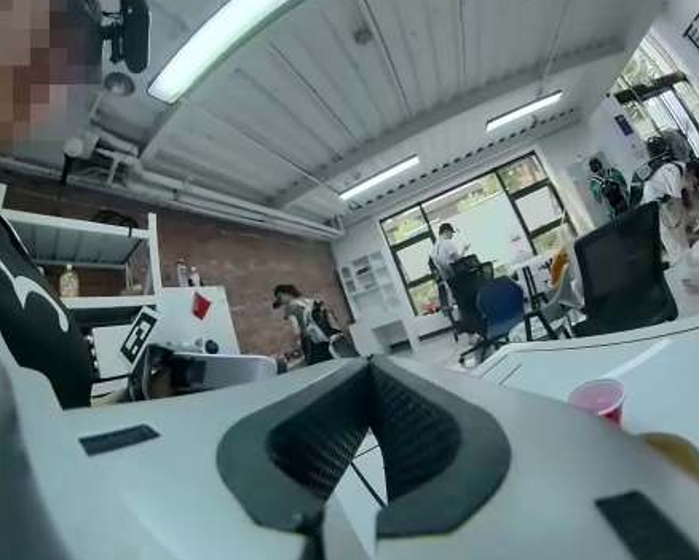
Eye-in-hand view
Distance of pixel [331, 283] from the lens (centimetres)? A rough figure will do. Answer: 463
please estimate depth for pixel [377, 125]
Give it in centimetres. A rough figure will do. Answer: 243
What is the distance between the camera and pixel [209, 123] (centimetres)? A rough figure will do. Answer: 172
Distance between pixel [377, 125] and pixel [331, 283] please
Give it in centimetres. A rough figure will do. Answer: 295
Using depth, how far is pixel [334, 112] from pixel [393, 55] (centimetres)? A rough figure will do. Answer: 81
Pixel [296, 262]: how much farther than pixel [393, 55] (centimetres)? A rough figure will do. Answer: 237
